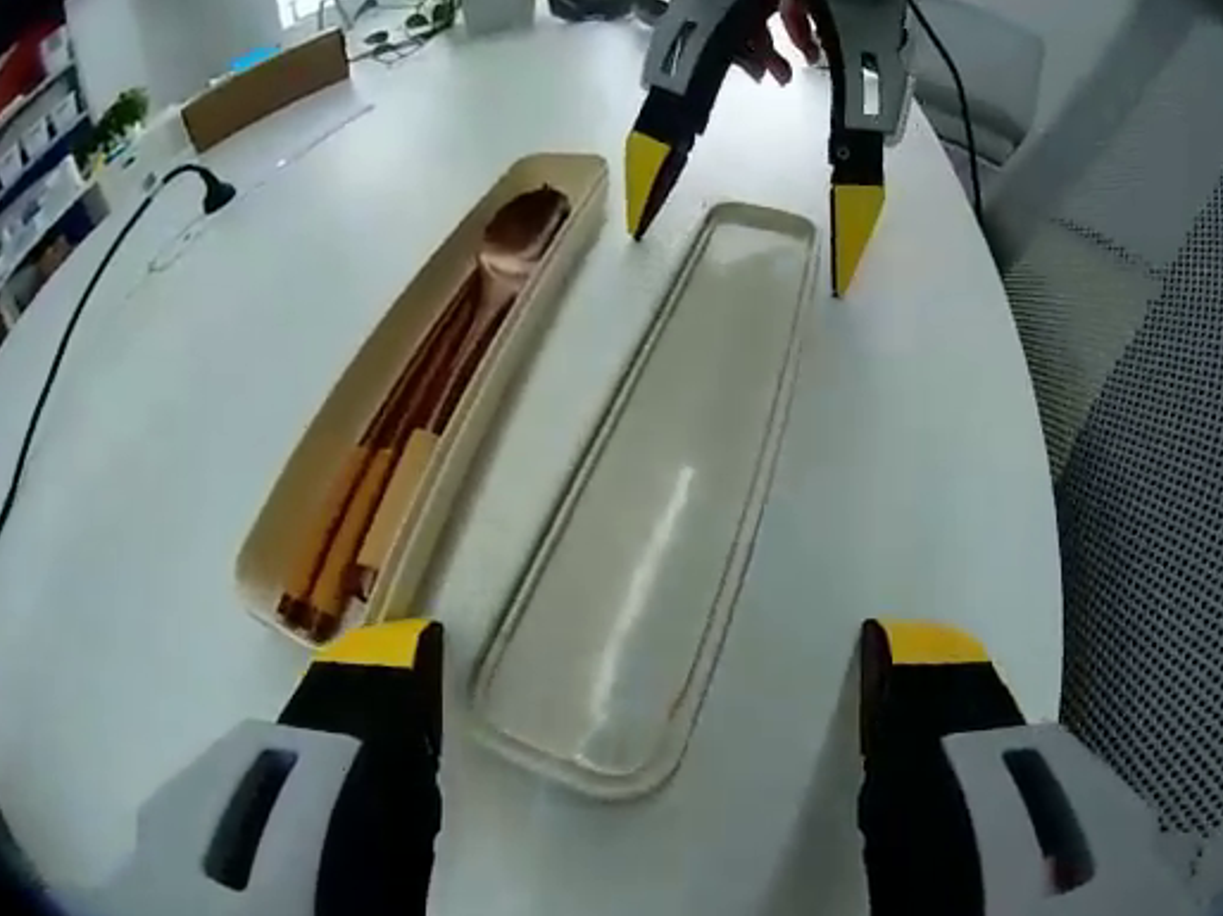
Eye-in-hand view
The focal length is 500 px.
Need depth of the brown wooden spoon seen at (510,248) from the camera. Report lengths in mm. 191 mm
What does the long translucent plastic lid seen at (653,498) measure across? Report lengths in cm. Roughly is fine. 5 cm
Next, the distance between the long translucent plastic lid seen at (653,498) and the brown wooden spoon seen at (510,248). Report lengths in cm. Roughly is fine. 12 cm
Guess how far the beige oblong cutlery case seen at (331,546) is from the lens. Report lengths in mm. 118 mm
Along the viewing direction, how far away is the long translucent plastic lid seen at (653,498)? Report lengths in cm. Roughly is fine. 14 cm
